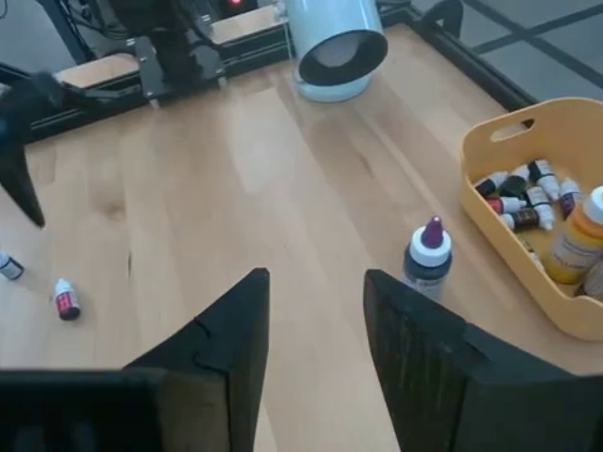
Query: If I draw an arrow from the bottle at (597, 225) to the gripper, does it point right or left?
(A) right
(B) left
Result: (B)
Query: Nudging the orange rectangular bin at (593, 145) so it sits nearer the image's vertical centre line means moving it which way, left or right?
(A) left
(B) right
Result: (A)
Query: Scanning this image right to left, as in Arabic, would you reach the orange rectangular bin at (593, 145) before or after the centre?
(A) before
(B) after
Result: (A)
Query: Going to the bottle at (597, 225) and then back again, does the gripper move leftward first, in the camera's view?
(A) no
(B) yes
Result: (A)
